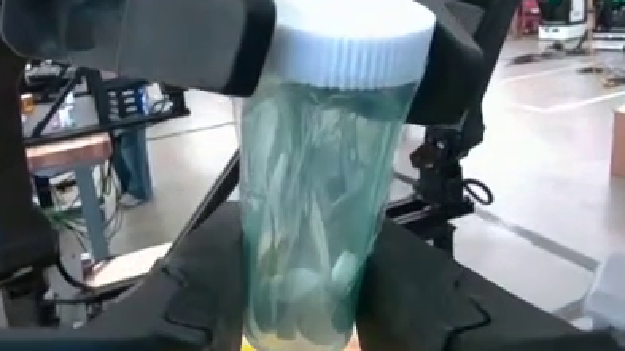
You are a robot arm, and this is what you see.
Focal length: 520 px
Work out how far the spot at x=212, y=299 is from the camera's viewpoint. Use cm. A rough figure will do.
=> About 7 cm.
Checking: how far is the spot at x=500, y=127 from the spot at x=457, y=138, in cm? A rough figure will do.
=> About 342 cm.
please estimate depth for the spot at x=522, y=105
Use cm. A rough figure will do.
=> About 445 cm.
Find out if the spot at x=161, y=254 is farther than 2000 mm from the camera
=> No.
